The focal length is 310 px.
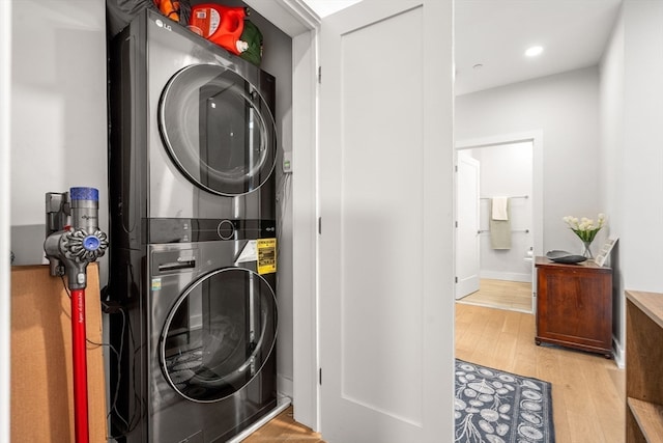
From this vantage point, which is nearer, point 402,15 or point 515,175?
point 402,15

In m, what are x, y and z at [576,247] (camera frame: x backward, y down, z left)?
(-3.39, 0.28, -2.69)

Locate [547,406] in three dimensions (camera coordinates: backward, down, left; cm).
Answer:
(-177, 106, -124)

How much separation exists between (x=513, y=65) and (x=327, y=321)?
3.42 metres

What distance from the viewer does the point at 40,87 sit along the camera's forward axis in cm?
123

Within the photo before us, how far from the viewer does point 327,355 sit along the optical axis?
1522mm

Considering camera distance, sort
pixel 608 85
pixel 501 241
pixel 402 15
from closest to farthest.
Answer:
pixel 402 15 → pixel 608 85 → pixel 501 241

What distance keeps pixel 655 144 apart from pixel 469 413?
225cm

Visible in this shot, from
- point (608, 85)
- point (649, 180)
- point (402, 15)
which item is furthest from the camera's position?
point (608, 85)

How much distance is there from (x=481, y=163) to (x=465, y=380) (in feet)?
15.7

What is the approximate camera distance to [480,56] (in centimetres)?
313

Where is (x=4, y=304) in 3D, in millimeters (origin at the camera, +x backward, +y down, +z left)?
(-466, 125, 494)

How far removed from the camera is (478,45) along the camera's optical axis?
2932 millimetres

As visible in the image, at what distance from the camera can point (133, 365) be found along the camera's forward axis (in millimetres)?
1239

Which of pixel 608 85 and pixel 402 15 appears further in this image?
pixel 608 85

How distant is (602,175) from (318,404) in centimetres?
341

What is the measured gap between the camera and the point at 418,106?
1272 mm

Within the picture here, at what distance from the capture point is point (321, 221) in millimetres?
1552

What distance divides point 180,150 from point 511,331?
3.23m

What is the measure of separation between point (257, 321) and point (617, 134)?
9.78 ft

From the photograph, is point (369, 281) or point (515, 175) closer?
point (369, 281)

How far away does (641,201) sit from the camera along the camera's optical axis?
2.21 metres

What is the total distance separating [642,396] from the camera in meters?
1.04
